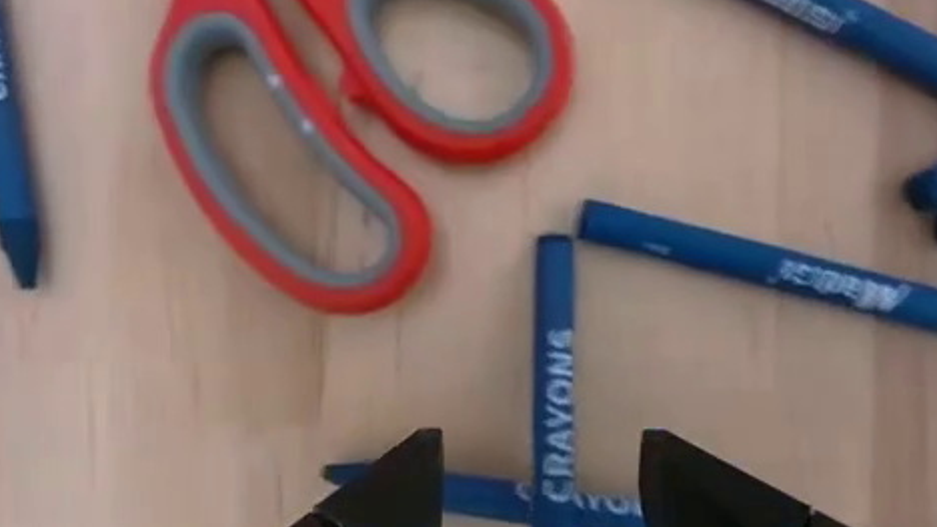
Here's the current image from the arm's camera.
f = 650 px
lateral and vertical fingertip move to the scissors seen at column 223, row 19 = 0.062 m to the left, 0.071 m up
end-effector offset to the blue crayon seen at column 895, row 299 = 0.066 m to the right, 0.021 m up, 0.019 m forward
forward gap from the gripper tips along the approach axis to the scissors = 0.045 m
